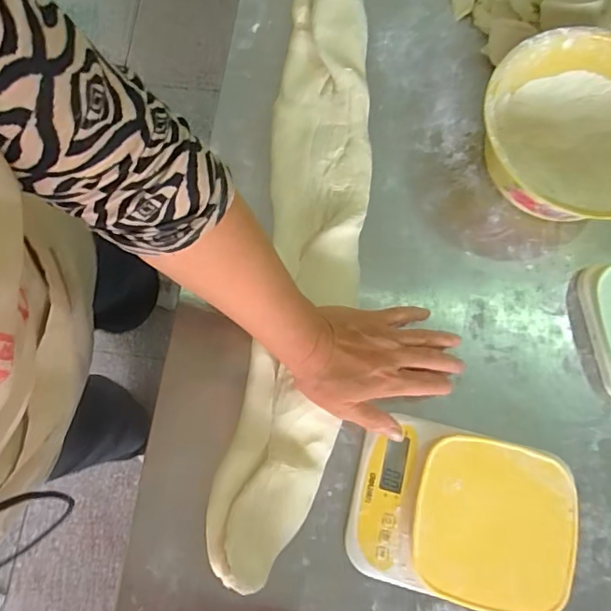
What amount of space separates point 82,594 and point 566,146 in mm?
1322

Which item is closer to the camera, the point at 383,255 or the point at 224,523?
the point at 224,523

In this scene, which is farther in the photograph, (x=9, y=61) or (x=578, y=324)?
(x=578, y=324)

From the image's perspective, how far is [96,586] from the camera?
1215 mm

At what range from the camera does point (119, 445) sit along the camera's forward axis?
3.333 feet

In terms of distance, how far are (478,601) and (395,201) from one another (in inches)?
15.50

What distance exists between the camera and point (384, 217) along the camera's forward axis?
0.581 meters

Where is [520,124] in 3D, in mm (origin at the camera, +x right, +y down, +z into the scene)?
(245, -209, 590)

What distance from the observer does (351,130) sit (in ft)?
1.868

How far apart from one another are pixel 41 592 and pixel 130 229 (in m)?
1.239

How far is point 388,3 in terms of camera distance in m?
0.641

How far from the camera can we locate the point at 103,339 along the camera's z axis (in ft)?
4.289

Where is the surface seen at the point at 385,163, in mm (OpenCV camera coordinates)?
(92, -166, 595)

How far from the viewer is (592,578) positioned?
521 mm

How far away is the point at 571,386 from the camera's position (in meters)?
0.558

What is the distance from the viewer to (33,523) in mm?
1251

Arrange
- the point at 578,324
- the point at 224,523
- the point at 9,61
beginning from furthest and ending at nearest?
the point at 578,324 > the point at 224,523 > the point at 9,61

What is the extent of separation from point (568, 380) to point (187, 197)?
445 millimetres

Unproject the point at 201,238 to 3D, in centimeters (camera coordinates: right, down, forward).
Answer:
(-7.0, -4.6, 34.0)

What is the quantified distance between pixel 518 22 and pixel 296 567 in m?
0.623

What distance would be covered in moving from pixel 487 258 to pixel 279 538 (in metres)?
0.357

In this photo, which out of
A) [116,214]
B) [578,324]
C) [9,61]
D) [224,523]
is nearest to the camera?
[9,61]

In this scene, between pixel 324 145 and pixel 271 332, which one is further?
pixel 324 145
